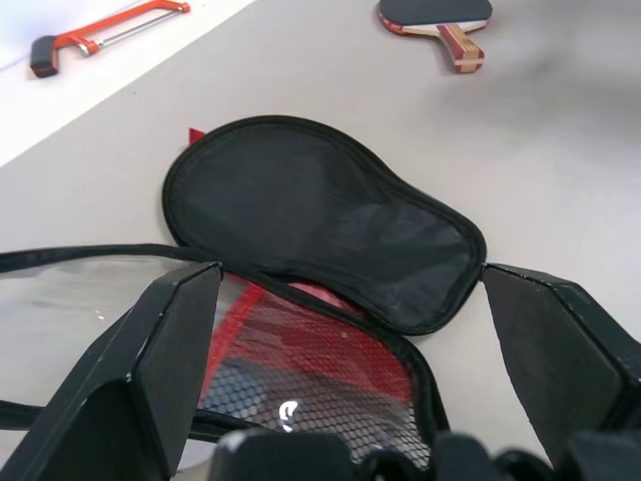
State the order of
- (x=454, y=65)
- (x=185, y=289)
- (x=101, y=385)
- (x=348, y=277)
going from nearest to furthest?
(x=101, y=385), (x=185, y=289), (x=348, y=277), (x=454, y=65)

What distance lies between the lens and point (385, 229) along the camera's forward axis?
0.29 meters

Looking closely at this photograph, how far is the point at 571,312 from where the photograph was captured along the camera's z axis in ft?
0.23

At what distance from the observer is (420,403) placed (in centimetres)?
20.5

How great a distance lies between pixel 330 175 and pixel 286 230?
65 mm

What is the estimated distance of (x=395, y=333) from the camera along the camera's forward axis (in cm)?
24.0

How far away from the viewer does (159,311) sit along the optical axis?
6.9 centimetres

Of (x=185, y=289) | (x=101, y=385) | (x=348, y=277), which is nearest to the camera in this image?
(x=101, y=385)

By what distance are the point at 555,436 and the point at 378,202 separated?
9.61 inches

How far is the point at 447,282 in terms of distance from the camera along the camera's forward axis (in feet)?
0.86

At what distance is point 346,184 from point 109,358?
27.2 cm

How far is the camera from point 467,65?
0.40m

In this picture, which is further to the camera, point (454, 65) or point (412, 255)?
point (454, 65)

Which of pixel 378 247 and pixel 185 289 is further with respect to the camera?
pixel 378 247

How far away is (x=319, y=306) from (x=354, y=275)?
3.4cm

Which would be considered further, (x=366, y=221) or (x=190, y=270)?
(x=366, y=221)

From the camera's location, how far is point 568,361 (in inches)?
2.72

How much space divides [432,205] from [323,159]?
9.9 cm

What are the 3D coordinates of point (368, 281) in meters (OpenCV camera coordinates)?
(0.031, 0.026, 0.264)

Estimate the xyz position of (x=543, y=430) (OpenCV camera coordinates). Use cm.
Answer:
(4.4, 3.7, 7.7)

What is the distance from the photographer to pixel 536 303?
80 millimetres

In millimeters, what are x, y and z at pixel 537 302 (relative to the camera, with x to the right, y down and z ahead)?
(44, 12, 79)

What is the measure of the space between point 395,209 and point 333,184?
54mm
